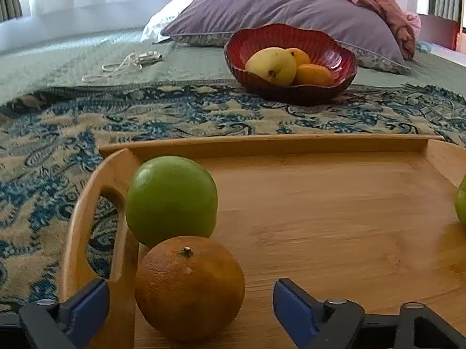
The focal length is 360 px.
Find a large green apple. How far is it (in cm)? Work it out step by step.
Pixel: (173, 193)
Edge pixels: (125, 207), (216, 191)
Apparent size = sqrt((216 - 125)^2 + (207 - 191)^2) = 92 px
True size: about 5.4 cm
Depth = focal length * true size / apparent size = 360 * 5.4 / 92 = 21.1 cm
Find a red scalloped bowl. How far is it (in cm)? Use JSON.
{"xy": [246, 42], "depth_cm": 57.0}
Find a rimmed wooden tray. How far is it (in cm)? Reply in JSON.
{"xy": [354, 217], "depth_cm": 24.5}
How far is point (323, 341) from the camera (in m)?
0.076
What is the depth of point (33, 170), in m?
0.333
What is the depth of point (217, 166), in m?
0.312
